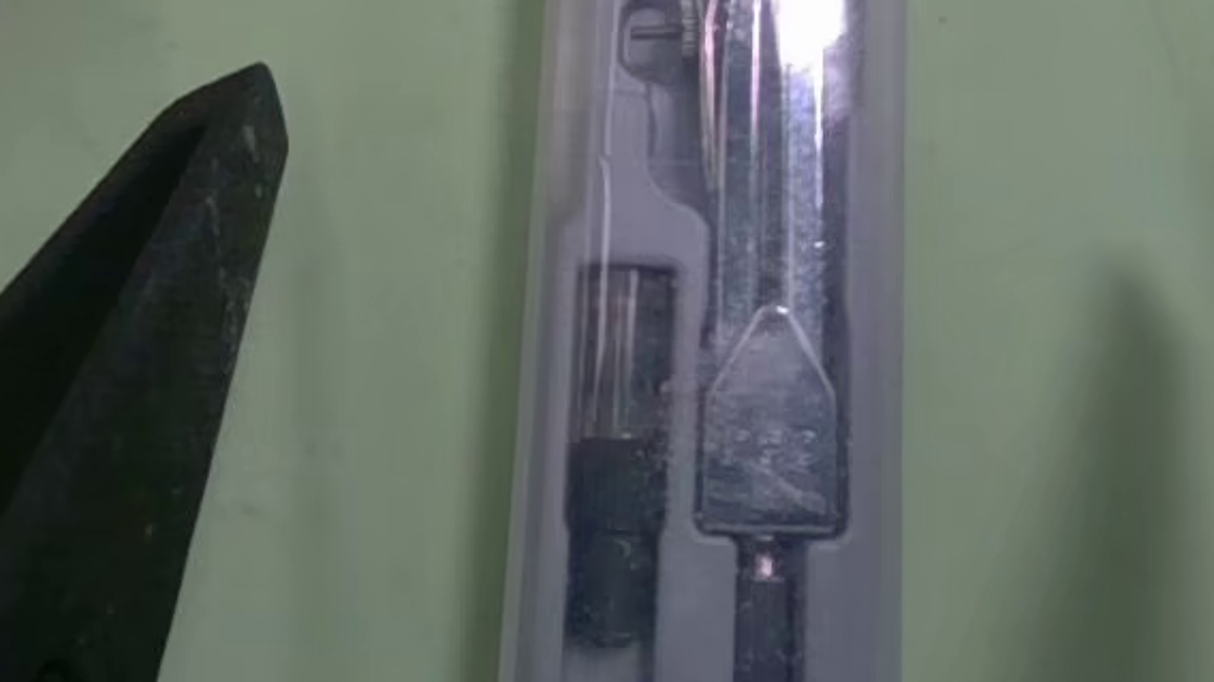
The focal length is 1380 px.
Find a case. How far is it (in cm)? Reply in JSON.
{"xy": [704, 533], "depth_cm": 12.5}
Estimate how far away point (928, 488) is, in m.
0.14
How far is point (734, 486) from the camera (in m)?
0.13
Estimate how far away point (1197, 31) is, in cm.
15.7
